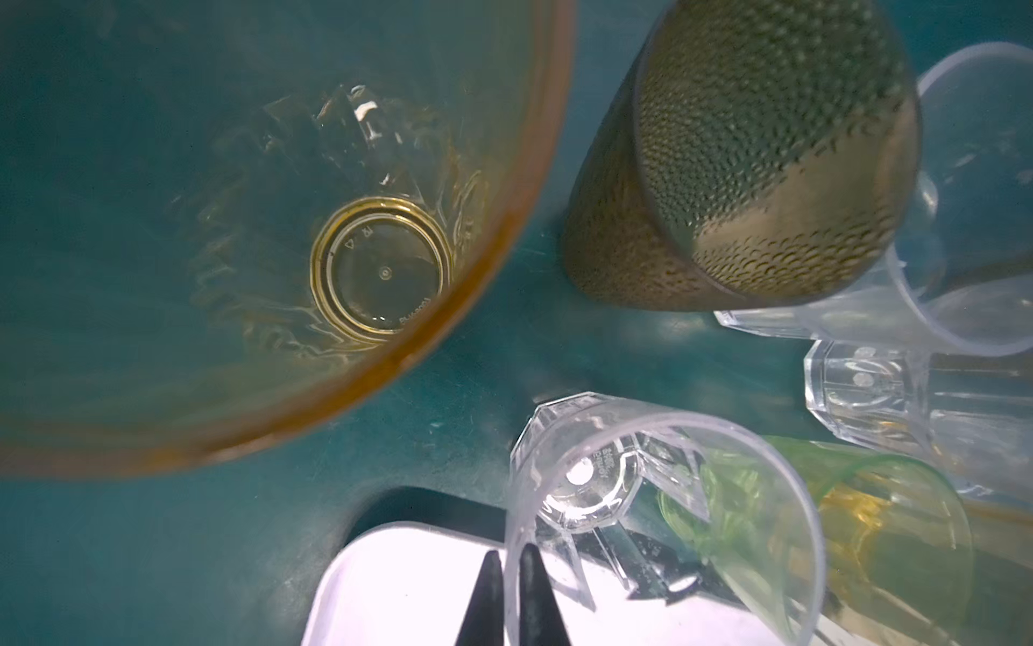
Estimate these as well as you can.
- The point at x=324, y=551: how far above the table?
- Its height is 0.0 centimetres.
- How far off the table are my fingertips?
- The drop is 8.1 centimetres.
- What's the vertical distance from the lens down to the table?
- It's 17.3 centimetres up.
